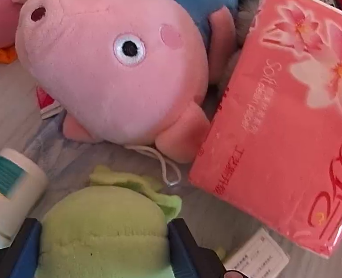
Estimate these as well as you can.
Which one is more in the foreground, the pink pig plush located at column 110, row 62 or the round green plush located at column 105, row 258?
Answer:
the round green plush
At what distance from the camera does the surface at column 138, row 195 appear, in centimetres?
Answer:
12 cm
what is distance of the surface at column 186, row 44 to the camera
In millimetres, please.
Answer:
142 mm
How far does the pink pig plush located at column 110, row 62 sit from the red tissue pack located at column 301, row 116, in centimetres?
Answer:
9 cm
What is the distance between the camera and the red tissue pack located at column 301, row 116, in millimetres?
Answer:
115 mm
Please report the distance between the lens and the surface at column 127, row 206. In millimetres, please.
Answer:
109 mm
